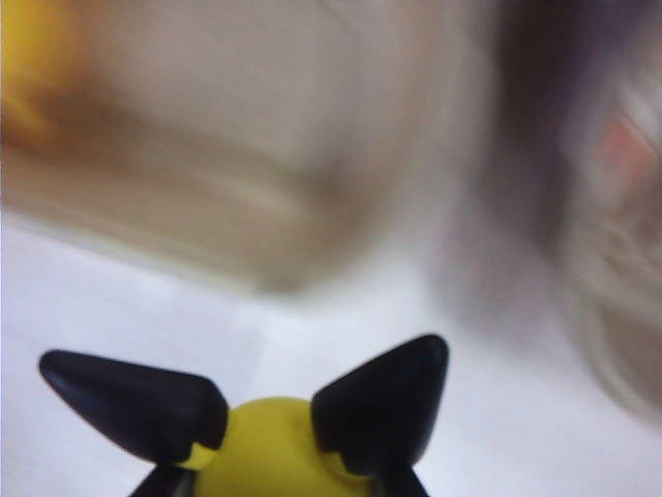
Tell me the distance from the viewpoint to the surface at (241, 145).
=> around 15.1 centimetres
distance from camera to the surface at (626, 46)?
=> around 14.2 centimetres
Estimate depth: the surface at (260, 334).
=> around 16.3 centimetres
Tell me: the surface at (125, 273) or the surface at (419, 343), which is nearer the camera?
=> the surface at (419, 343)
